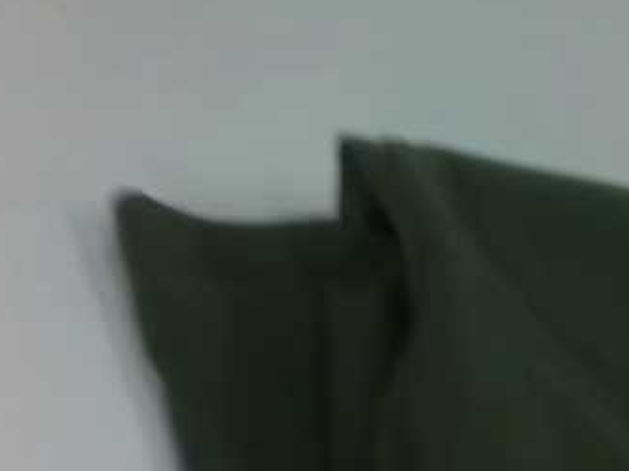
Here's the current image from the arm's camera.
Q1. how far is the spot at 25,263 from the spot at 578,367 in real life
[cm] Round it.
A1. 15

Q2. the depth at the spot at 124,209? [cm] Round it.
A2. 33

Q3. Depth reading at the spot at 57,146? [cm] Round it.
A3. 35

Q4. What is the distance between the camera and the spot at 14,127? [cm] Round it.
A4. 36

